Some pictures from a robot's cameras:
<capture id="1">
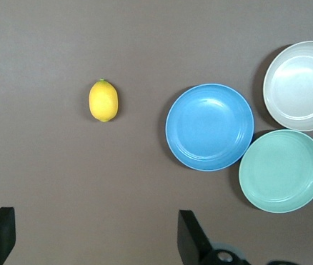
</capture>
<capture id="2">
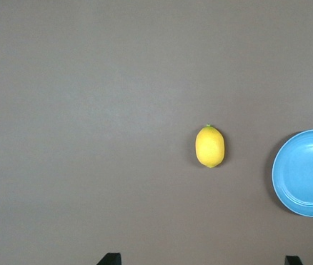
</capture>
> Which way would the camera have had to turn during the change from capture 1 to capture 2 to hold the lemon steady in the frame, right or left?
right
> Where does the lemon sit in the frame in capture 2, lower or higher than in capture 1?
lower
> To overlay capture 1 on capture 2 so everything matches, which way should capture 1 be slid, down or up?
down
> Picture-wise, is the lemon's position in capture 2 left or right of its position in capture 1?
right
